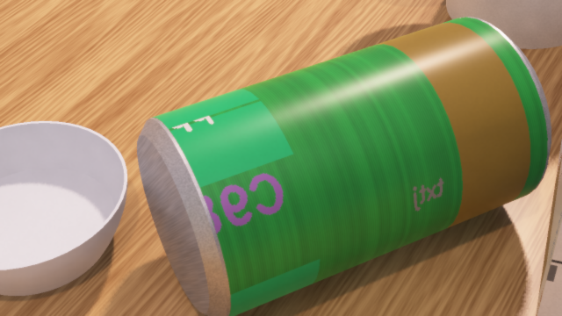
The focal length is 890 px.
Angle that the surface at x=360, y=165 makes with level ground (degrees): 47
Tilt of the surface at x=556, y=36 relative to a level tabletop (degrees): 82
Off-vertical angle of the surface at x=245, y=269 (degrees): 13
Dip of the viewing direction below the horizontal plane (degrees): 42
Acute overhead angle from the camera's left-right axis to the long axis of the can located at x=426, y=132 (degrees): 27
